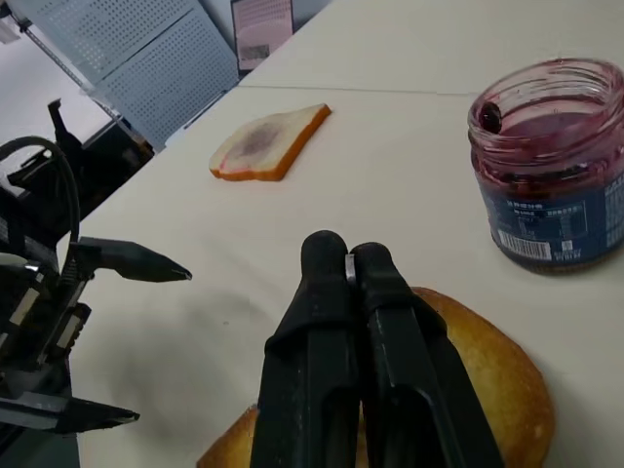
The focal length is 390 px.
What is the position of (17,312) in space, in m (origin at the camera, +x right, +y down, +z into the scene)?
(-0.141, 0.039, 0.186)

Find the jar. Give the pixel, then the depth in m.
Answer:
(551, 162), 0.133 m

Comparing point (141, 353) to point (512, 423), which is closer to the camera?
point (512, 423)

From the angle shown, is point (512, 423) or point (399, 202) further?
point (399, 202)

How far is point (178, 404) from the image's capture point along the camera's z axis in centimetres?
23.7

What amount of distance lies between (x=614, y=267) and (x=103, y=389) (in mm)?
326

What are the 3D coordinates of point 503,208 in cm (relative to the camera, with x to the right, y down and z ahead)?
(8.2, -1.1, 16.0)

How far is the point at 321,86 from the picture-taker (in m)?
0.465

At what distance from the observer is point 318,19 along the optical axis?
66.7 centimetres

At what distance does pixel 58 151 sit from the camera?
0.236 metres

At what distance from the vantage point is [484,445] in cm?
5.4

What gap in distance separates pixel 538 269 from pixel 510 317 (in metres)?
0.026

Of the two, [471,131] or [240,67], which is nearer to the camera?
[471,131]

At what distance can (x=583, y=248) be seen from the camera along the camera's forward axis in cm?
15.7

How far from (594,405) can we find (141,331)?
11.56 inches

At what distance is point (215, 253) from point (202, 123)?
353 mm

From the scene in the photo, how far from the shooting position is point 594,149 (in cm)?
13.0

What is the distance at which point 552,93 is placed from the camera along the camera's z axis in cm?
15.2
